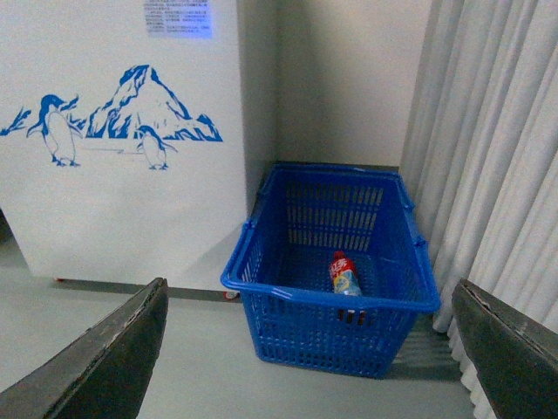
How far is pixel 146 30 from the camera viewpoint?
20.80 inches

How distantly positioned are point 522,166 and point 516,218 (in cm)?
7.4

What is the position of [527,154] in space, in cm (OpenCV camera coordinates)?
(33.1, -7.8, 45.7)

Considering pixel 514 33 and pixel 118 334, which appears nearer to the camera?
pixel 118 334

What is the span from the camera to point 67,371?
0.065m

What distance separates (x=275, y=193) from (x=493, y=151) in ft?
1.482

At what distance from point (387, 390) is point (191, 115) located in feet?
2.070

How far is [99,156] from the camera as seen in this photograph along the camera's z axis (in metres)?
0.646

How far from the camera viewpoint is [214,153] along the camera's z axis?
626 mm

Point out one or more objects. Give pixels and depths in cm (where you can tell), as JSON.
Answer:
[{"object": "blue basket", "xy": [262, 286]}, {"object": "drink", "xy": [344, 273], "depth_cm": 80.9}]

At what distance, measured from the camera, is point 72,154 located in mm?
642

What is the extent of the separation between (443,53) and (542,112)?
0.376 m

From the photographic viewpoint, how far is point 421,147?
0.873 metres

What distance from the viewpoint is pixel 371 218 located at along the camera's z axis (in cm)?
92.0

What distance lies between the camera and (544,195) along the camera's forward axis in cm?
44.0

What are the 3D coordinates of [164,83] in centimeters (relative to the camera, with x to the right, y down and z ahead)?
(-18.7, -21.2, 56.3)

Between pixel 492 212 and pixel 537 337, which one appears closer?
pixel 537 337

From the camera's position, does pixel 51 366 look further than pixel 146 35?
No
